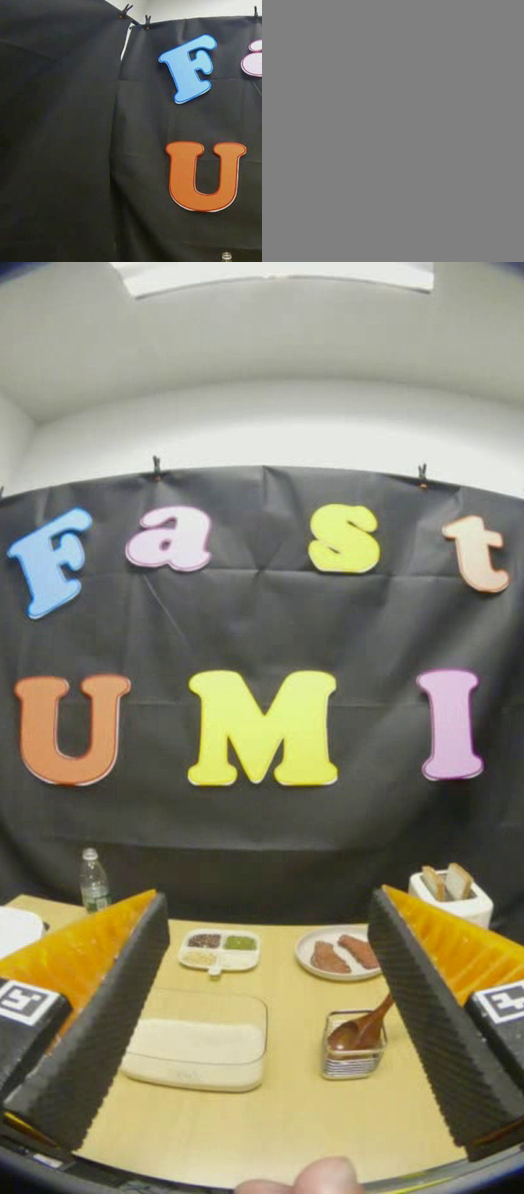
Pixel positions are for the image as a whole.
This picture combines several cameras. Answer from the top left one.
I want the one farther from the camera, the spot at (143, 149) or the spot at (257, 236). spot at (143, 149)
How far does the spot at (257, 236) sit from the spot at (76, 49)? Measure in mm. Roughly is fine. Digits only. 1067
Quick check: how far is the spot at (174, 140) from the spot at (202, 139)? Measure in mm. Roughly is fine. Digits only. 118
What's the camera's distance to the spot at (202, 139)? Measure in mm. Roughly is fine. Digits only. 939
In this picture, how far from the camera is the spot at (174, 140)? Measure in mm. Roughly is fine. Digits only. 1000
Let me know whether the spot at (129, 28) is farther from the camera than 900 mm. Answer yes or no. Yes.
Where along the depth axis is the spot at (81, 184), counting from the camera? Measure in mm. Roughly is fine. Digits only. 942
